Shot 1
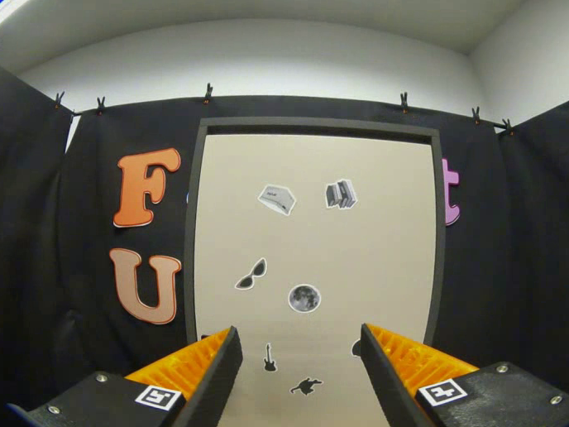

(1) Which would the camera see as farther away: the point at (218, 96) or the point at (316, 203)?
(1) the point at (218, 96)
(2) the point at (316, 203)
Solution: 1
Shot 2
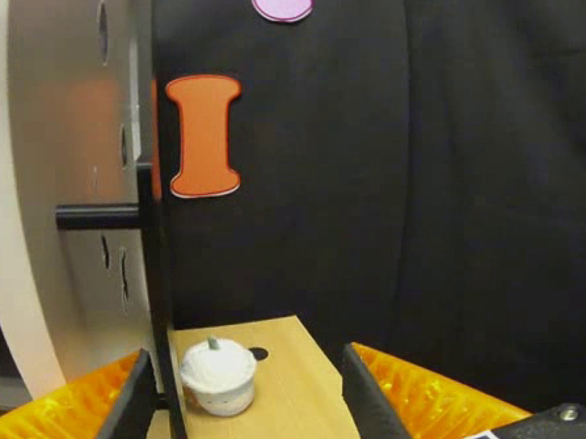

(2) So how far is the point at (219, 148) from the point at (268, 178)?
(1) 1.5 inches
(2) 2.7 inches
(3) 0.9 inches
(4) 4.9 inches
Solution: 4
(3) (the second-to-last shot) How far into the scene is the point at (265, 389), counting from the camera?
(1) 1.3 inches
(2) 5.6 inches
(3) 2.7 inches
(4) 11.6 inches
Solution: 4
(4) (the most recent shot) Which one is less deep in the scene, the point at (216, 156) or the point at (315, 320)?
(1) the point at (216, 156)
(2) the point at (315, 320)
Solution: 1
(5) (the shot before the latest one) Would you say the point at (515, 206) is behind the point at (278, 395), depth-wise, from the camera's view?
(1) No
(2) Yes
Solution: 2
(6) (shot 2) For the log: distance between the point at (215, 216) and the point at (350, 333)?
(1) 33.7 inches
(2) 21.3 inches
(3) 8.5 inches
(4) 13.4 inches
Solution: 2
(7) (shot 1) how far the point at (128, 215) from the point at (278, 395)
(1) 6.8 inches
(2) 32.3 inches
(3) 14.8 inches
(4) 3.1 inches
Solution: 2
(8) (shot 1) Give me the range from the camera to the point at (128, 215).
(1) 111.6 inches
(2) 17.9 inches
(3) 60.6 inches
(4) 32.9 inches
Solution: 4
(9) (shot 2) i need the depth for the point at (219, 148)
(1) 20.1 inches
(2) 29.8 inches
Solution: 2
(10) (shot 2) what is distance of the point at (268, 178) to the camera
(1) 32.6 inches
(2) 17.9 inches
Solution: 1
